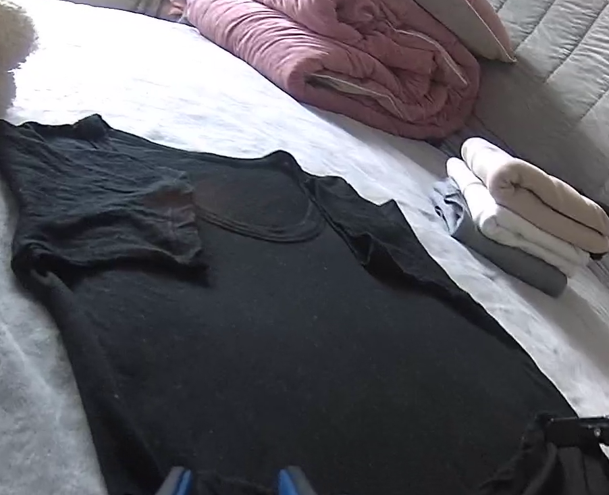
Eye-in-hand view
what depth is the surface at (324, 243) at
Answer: 0.384 m
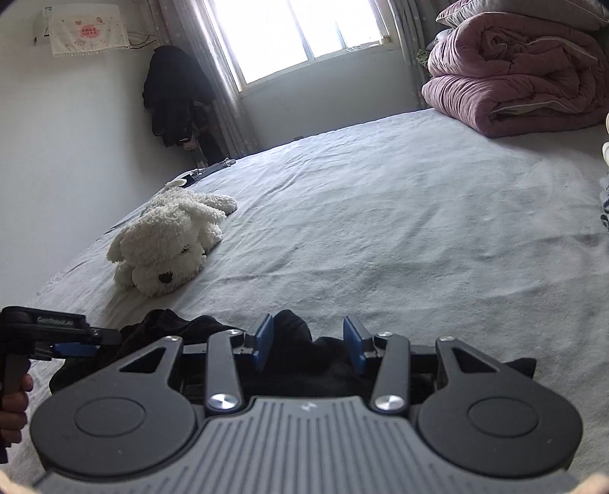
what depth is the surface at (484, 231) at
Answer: 0.242 m
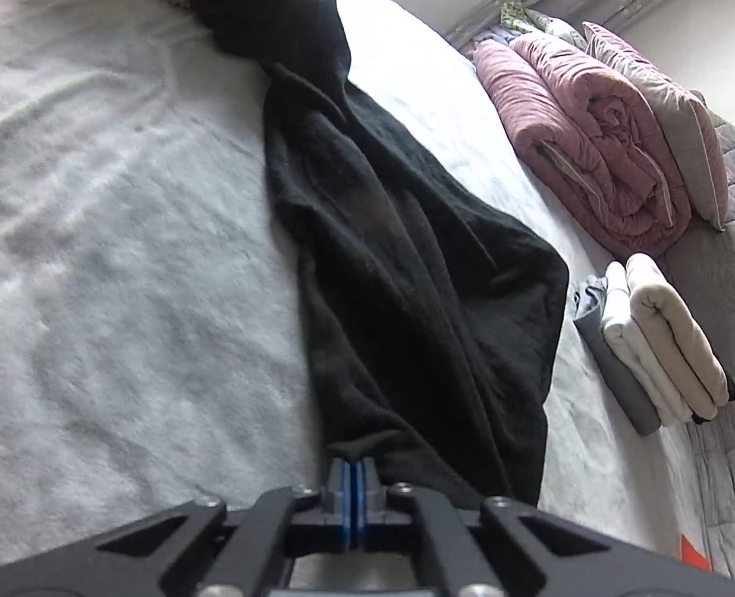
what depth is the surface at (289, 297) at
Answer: 0.196 m
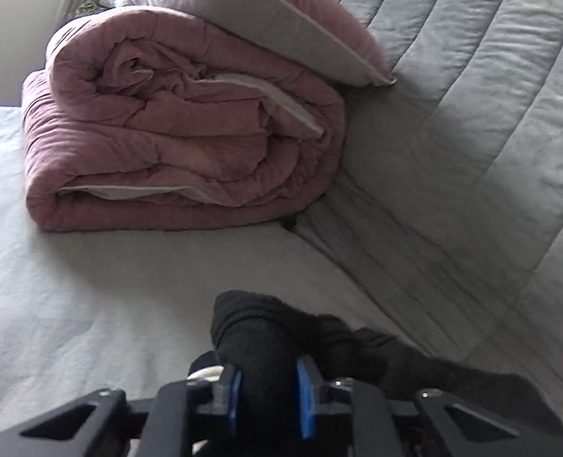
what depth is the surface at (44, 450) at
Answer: 0.057 m
